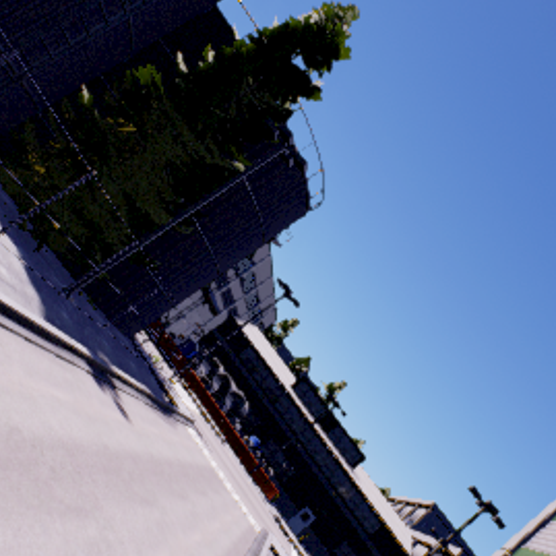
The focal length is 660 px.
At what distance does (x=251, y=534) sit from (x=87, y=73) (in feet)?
69.8

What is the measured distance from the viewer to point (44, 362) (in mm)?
14191

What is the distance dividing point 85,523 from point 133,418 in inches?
423

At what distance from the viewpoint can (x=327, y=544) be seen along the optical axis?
65.6m

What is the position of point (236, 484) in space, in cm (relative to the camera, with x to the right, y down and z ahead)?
(-254, 1256, 4112)

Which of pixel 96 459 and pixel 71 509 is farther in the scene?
pixel 96 459

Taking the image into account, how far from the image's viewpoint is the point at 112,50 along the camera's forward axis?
17639mm

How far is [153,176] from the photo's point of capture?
25.3m

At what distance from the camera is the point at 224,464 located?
4281 centimetres

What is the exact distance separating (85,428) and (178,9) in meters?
11.3

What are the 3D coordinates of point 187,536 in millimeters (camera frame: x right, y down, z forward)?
(-2200, 6198, 16281)

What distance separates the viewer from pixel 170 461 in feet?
71.3

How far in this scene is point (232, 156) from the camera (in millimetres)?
29004

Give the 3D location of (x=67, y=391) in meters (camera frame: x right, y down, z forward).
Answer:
(-4.55, 2.42, 14.41)

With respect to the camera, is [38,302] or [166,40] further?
[166,40]

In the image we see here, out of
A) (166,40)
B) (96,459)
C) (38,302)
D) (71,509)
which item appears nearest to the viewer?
(71,509)

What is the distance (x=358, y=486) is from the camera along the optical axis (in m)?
67.0

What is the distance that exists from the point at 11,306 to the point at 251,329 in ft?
212

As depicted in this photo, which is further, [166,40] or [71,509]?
[166,40]

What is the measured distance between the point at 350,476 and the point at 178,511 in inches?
2071

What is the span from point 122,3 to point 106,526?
11.3 m

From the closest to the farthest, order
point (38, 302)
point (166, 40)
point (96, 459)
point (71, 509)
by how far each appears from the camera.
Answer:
1. point (71, 509)
2. point (96, 459)
3. point (38, 302)
4. point (166, 40)

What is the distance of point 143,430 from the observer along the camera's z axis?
20.8 meters
